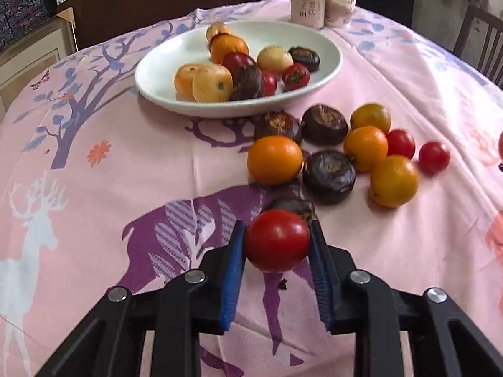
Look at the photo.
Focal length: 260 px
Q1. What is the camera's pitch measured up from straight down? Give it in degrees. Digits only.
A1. 36

